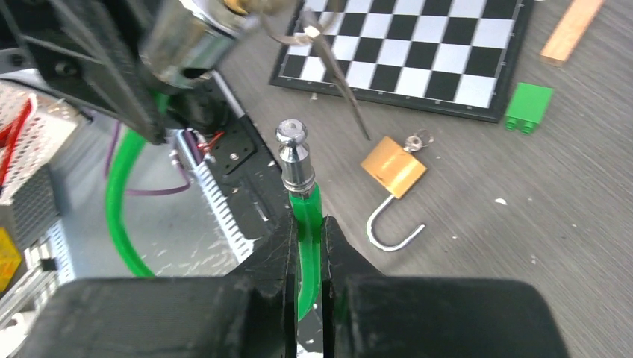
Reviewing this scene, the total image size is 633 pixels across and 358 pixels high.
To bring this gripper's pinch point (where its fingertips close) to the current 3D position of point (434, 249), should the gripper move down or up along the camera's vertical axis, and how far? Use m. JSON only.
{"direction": "down", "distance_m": 0.063}

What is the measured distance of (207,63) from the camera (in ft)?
0.28

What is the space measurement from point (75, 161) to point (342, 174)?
0.60 m

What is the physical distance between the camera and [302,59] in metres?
0.47

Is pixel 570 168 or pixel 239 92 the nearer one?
pixel 570 168

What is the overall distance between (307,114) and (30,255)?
0.68 m

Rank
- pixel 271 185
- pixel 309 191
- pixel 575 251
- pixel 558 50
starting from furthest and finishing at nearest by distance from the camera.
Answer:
pixel 271 185 > pixel 558 50 > pixel 575 251 > pixel 309 191

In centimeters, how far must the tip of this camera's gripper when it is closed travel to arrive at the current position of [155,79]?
8.4

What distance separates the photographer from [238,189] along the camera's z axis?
1.608 ft

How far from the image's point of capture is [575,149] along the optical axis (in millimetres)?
331

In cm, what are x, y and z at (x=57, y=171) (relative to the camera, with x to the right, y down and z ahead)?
(-56.9, -2.0, 69.7)

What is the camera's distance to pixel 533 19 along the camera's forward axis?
36.8 centimetres

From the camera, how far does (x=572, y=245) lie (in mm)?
317

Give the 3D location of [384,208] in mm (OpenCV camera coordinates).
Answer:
(81, 35, 399)

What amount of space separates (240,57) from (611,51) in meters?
0.49

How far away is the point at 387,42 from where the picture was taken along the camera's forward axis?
0.42 m

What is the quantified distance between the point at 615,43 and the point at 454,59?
0.507 ft

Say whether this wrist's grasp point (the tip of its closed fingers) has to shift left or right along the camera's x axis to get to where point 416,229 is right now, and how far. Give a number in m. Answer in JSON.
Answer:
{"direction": "right", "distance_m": 0.117}

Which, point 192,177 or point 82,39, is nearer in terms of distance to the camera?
point 82,39

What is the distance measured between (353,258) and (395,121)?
351 mm

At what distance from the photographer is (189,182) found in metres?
0.54

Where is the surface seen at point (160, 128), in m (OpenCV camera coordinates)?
(-0.060, -0.019, 0.121)

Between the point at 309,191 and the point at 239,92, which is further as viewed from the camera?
the point at 239,92

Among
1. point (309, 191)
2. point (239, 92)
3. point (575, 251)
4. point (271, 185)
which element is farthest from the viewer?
point (239, 92)

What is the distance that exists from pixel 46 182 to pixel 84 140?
11.7 cm

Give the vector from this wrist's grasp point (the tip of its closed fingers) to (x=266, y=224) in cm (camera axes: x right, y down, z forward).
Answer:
(-7.1, 4.6, 31.1)

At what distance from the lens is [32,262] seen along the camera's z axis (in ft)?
2.22
